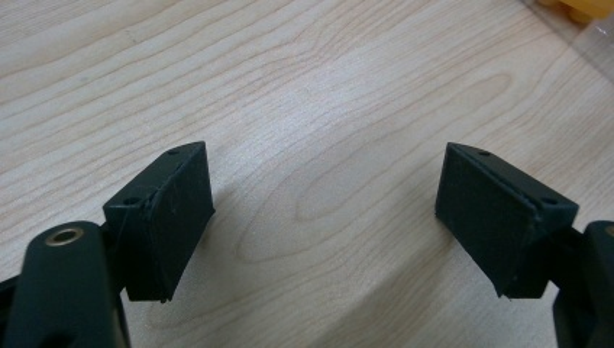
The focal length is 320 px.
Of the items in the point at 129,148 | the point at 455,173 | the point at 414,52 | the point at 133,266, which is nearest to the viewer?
the point at 133,266

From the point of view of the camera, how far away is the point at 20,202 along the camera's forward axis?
3.98 inches

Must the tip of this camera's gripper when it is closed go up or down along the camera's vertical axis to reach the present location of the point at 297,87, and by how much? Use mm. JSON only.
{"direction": "up", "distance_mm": 29}

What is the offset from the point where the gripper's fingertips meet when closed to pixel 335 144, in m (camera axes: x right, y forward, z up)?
(0.005, 0.006, 0.006)

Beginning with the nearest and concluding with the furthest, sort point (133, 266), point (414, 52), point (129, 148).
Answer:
point (133, 266)
point (129, 148)
point (414, 52)

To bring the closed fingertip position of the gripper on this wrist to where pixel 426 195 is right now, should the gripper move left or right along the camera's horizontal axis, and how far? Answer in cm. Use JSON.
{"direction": "right", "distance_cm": 3.6}

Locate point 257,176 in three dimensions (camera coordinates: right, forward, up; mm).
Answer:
(-17, 108, -1)

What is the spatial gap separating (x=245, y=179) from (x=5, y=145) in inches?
3.35

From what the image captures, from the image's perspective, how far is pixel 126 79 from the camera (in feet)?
0.40

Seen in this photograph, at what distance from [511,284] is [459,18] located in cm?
12.2

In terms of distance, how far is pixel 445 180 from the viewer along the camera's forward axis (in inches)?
3.53

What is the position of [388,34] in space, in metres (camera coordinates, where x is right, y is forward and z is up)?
(0.035, 0.135, 0.061)

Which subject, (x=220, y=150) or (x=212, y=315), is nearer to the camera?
(x=212, y=315)

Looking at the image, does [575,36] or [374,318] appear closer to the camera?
[374,318]

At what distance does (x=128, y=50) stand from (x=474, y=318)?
0.518ft

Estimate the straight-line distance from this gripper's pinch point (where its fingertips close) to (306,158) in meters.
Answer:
0.006

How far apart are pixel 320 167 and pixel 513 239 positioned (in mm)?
61

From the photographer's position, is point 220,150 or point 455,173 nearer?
point 455,173

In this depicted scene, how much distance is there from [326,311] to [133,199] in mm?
60

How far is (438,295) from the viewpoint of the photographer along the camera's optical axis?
0.09 m

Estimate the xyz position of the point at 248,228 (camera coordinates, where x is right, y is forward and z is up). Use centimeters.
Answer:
(-1.9, 10.1, -1.7)

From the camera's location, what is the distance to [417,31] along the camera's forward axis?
0.14 m

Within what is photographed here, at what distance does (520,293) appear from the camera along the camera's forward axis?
0.07 m

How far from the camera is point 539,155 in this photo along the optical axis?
0.373ft

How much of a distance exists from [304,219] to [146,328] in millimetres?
55

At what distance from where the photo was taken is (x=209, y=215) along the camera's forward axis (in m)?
0.10

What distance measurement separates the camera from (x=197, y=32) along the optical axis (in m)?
0.13
